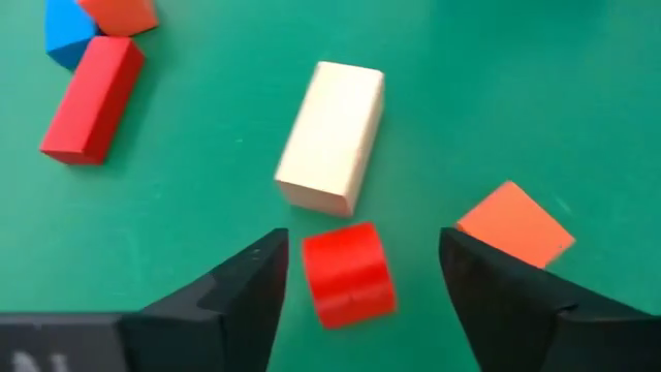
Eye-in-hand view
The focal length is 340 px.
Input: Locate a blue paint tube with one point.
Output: Blue paint tube not found
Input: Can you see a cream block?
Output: Yes
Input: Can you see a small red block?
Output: Yes
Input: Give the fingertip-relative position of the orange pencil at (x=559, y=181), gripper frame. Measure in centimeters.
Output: Orange pencil not visible
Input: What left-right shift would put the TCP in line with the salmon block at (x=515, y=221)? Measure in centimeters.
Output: 6.2 right
